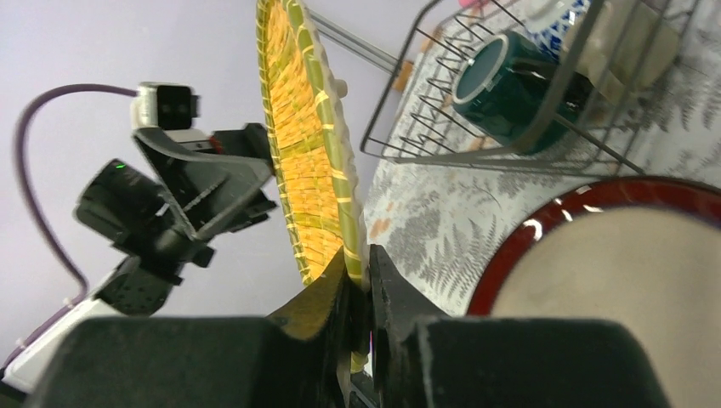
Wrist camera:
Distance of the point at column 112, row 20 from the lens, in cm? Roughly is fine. Its depth is about 77 cm.
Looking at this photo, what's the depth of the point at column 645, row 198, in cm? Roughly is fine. Looks like 20 cm.
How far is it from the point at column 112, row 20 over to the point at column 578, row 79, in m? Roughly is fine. approx 0.90 m
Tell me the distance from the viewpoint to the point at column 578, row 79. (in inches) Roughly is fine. Roughly 11 in from the viewpoint.
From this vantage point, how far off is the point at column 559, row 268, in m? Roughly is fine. Its depth is about 0.24 m.
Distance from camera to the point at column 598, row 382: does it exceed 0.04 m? no
